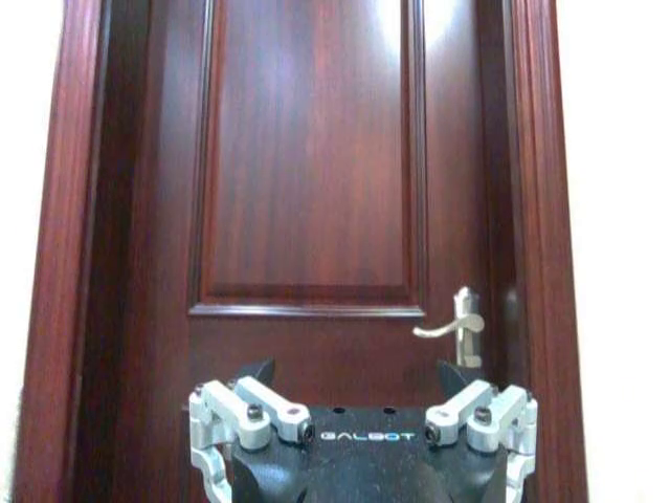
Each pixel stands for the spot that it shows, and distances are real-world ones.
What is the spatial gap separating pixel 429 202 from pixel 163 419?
578 millimetres

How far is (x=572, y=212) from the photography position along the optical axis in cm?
53.2

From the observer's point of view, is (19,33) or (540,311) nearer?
(540,311)

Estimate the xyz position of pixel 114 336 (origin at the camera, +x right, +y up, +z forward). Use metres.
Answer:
(-0.409, -0.112, 0.612)

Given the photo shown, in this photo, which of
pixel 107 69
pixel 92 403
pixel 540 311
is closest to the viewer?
pixel 540 311

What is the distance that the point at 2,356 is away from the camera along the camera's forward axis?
560 mm

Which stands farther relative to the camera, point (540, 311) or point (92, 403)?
point (92, 403)

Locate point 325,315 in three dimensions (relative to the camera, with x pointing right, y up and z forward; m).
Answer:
(-0.029, -0.085, 0.630)

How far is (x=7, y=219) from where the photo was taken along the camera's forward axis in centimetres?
61.3

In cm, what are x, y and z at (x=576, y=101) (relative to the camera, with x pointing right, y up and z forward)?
(38.1, 18.6, 55.2)

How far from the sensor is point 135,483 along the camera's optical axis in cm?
61.0

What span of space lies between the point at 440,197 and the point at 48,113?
2.431ft

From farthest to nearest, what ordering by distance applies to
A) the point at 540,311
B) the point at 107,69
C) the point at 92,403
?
the point at 107,69 → the point at 92,403 → the point at 540,311

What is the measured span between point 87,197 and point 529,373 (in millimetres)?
745

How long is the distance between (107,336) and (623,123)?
904mm

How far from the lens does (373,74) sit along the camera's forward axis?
687 mm

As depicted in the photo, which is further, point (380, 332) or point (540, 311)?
point (380, 332)

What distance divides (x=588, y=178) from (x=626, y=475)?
330 mm

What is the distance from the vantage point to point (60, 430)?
0.521 metres

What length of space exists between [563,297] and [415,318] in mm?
231

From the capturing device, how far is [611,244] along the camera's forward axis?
0.524 meters

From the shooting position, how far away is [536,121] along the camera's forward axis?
539 mm

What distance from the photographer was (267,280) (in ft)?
2.119
